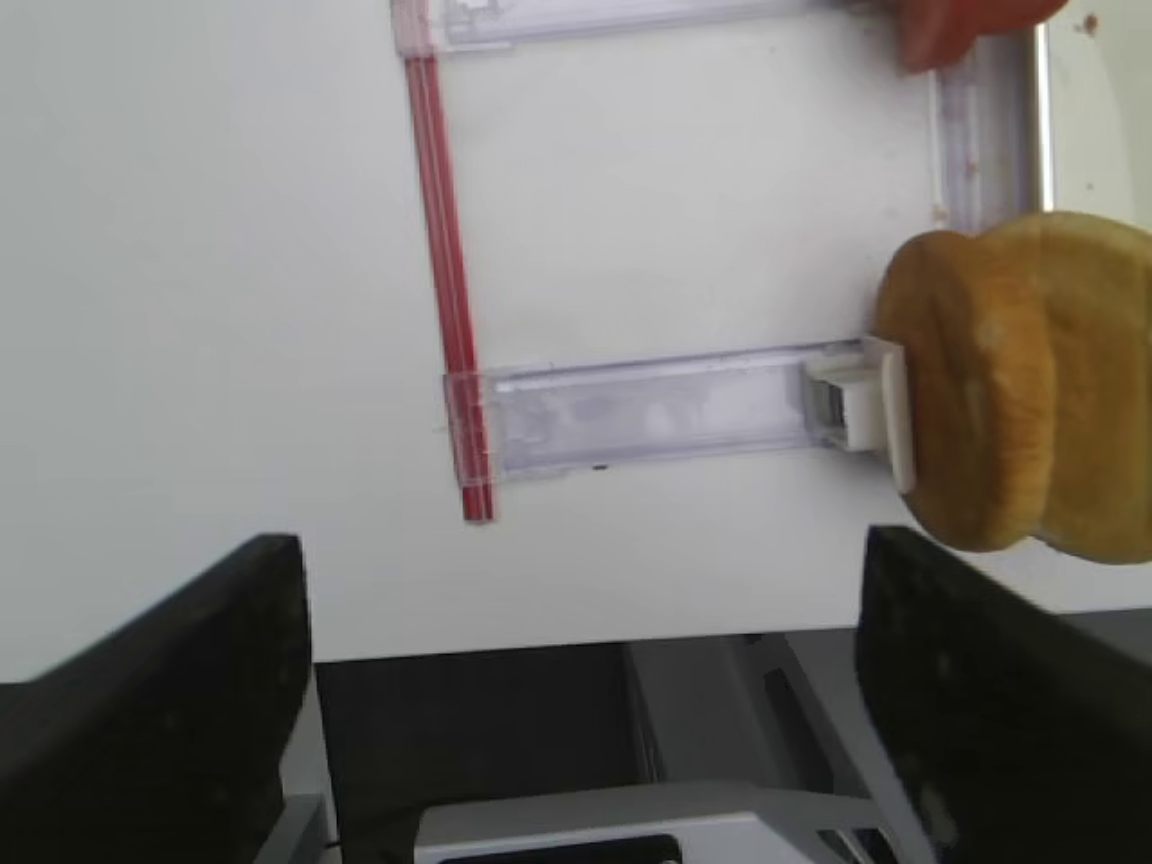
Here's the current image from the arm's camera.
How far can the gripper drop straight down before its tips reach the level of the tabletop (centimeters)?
18.1
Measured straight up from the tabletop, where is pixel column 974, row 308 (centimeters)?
8.1
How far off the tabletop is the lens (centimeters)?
29.6
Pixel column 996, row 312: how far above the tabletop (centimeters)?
8.5
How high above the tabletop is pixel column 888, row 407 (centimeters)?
5.7
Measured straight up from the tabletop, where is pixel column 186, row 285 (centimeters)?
0.0
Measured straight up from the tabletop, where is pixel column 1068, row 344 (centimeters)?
5.8
